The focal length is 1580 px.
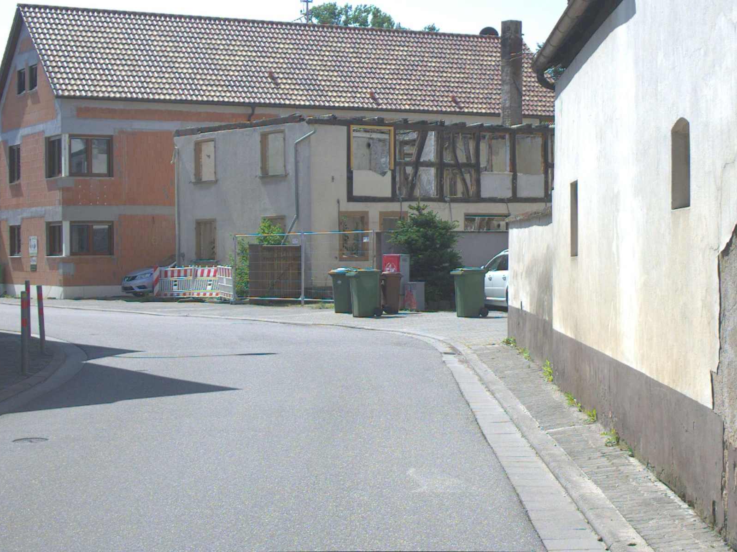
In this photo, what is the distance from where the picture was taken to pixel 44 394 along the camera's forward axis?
55.6ft

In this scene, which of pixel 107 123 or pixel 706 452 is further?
pixel 107 123

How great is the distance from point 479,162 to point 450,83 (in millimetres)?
14281

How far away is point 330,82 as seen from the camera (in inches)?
2351

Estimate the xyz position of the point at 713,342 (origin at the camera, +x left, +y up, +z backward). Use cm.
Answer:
(-177, -34, -808)

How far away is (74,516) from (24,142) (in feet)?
174

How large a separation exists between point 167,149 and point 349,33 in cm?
1088

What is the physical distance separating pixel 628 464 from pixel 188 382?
8282 millimetres

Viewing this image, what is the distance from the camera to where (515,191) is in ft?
163

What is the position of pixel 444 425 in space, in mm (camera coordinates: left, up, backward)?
(-648, -1272, -13455)

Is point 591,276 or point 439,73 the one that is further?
point 439,73

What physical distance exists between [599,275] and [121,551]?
6.42 meters

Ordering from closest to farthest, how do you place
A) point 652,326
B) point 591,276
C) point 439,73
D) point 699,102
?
1. point 699,102
2. point 652,326
3. point 591,276
4. point 439,73

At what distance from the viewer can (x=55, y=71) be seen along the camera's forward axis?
56617mm

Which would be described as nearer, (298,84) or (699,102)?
(699,102)

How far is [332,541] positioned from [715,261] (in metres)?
2.45

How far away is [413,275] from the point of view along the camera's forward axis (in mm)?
38118

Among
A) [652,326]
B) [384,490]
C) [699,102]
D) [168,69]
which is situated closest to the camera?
[699,102]

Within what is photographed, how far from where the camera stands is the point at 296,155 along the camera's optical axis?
49.4 m

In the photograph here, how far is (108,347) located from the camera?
24.2m

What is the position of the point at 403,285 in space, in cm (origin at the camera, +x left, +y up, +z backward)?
(-82, -23, -3702)

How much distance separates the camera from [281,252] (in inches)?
1779

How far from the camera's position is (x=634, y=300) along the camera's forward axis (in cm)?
1114
